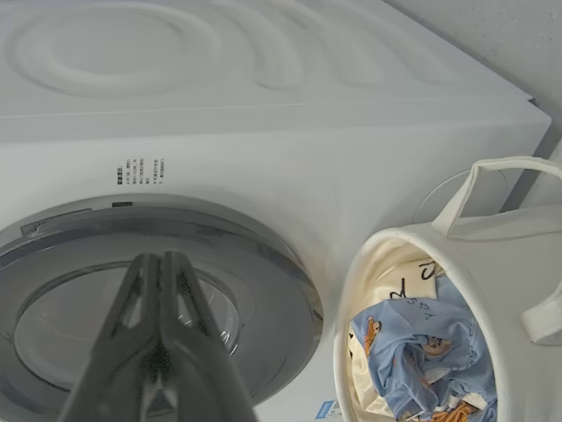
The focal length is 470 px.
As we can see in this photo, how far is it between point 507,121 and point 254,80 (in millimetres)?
261

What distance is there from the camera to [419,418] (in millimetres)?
620

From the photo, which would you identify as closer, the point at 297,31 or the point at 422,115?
the point at 422,115

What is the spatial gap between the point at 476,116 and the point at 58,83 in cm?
43.8

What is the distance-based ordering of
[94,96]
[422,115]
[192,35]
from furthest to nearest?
1. [192,35]
2. [422,115]
3. [94,96]

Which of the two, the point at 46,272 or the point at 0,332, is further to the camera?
the point at 0,332

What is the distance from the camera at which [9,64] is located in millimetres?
489

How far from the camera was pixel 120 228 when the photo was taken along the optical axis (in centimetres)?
43.0

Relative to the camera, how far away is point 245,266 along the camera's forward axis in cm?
51.7

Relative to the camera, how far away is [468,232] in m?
0.48

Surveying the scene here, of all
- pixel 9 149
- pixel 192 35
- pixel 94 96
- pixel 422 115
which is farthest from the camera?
pixel 192 35

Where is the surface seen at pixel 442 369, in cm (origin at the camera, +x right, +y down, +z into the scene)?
(14.5, 14.9, 49.4)

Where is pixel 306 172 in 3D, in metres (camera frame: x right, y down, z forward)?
(0.023, -0.039, 0.501)

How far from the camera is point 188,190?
466mm

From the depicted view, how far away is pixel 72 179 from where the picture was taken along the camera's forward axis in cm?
41.7

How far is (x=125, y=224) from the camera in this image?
0.43 m

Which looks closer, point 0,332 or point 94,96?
point 94,96

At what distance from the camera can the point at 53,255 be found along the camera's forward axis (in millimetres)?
438

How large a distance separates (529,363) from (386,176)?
0.718ft

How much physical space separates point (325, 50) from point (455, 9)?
220mm

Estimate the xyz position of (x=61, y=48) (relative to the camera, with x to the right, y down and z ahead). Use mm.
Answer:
(-269, -203, 536)

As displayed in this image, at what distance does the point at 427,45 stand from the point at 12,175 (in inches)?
21.98

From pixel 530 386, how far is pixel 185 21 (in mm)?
570
